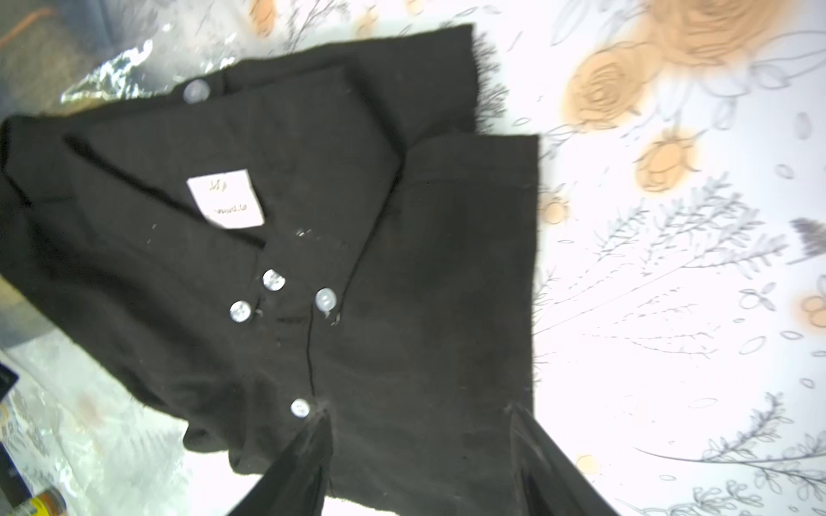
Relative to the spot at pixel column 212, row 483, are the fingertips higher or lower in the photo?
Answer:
Higher
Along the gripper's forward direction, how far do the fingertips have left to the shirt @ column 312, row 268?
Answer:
Around 73 mm
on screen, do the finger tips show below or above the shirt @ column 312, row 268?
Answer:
Below
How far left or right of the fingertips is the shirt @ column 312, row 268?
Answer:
Left 57 mm
